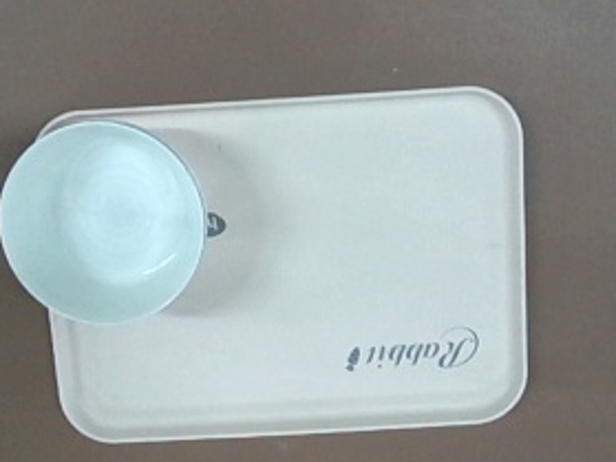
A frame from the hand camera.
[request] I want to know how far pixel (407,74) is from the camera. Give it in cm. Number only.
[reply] 53.0
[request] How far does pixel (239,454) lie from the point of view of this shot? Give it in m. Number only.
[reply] 0.586
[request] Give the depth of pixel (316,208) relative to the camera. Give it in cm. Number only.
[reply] 54.8
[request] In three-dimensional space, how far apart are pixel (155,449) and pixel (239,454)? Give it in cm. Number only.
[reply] 5.7
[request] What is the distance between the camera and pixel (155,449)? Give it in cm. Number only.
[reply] 58.6
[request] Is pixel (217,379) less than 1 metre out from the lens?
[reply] Yes.
